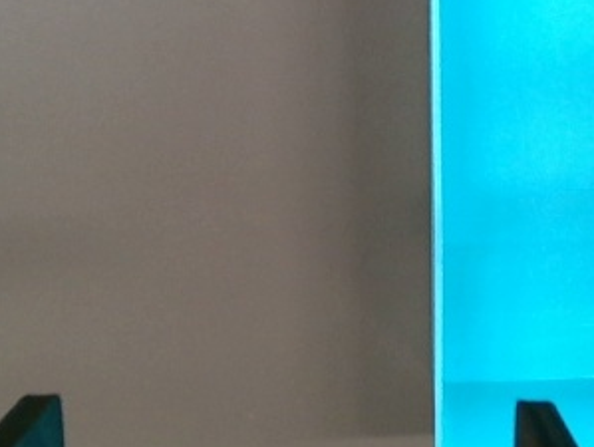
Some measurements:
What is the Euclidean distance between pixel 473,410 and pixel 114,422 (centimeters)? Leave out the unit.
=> 26.0
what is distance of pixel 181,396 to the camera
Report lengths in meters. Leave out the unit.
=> 0.579
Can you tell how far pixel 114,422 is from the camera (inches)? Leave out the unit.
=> 23.2
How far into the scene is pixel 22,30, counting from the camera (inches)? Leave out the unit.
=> 19.6
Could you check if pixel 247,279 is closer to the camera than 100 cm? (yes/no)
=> Yes
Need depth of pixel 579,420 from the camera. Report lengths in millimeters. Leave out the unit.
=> 515
